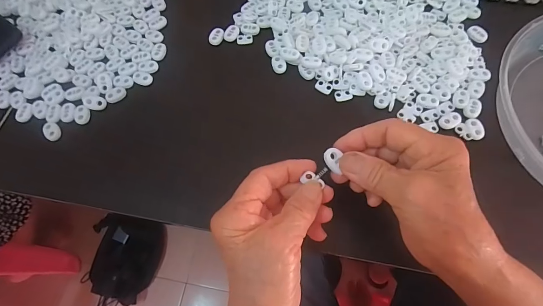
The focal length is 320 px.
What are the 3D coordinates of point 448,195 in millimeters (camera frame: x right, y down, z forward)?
(109, 26, 192)

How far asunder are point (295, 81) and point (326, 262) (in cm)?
31.9

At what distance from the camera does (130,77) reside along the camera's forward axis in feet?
1.190

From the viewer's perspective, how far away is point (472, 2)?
0.376 meters

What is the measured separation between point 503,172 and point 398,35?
0.180 m

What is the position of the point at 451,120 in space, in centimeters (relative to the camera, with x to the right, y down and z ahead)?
(18.2, -3.2, 31.7)

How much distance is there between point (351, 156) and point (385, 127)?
3.2 centimetres

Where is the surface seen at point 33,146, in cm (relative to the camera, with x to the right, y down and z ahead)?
(-26.0, -0.7, 34.9)

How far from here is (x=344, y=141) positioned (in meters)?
0.244

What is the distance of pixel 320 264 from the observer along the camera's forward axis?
0.502 m

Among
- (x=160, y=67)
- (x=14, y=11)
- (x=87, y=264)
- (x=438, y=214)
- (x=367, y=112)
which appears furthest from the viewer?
(x=87, y=264)

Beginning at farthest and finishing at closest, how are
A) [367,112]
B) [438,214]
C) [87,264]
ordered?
[87,264], [367,112], [438,214]

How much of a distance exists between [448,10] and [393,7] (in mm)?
64

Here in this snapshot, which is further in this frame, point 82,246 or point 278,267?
point 82,246

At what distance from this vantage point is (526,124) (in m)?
0.314

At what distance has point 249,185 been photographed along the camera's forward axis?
0.727 feet

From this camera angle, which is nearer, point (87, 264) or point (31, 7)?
point (31, 7)

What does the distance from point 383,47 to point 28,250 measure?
1.025m

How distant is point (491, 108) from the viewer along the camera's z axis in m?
0.320

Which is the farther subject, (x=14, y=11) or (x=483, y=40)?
(x=14, y=11)

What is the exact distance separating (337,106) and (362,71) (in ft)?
0.150

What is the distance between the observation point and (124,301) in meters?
0.936

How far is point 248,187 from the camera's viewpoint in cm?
22.1
